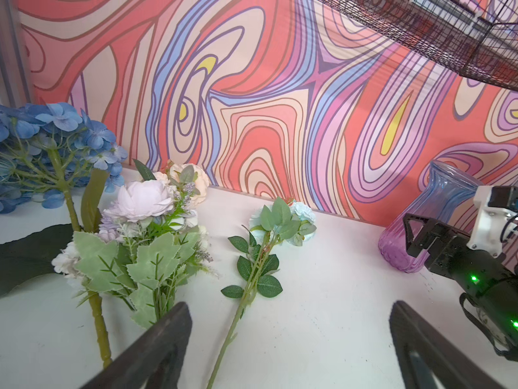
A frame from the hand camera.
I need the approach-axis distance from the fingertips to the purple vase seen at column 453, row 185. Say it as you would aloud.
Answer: Twenty-nine centimetres
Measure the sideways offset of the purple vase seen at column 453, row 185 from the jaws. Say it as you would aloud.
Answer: Thirty centimetres to the right
